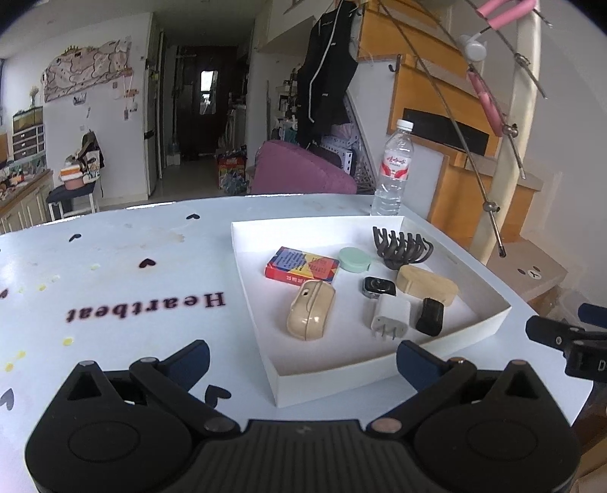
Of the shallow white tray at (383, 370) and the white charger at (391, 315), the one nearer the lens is the shallow white tray.
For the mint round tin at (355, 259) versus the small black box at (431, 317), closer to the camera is the small black box.
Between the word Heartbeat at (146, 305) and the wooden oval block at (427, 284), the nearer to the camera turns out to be the word Heartbeat.
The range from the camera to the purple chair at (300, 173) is ninety-seven centimetres.
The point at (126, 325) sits twenty-eight centimetres from the camera.
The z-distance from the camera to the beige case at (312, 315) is twenty-seven centimetres.
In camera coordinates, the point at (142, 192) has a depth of two hundred forty centimetres.
